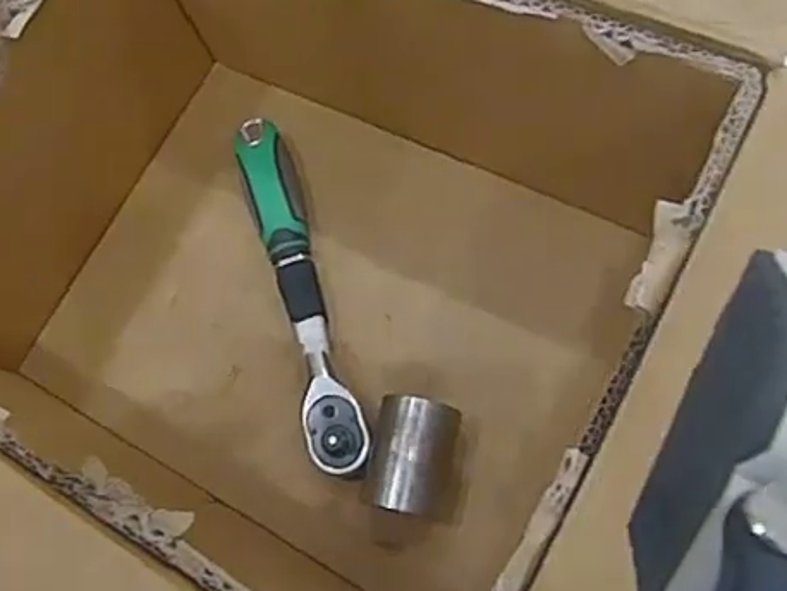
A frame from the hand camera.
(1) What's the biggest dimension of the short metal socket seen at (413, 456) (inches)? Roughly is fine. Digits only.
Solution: 2
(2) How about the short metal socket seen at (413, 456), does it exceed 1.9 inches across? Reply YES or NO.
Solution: NO
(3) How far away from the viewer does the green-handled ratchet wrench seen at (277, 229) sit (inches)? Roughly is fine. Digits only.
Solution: 17
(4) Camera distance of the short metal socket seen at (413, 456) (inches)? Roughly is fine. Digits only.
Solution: 15
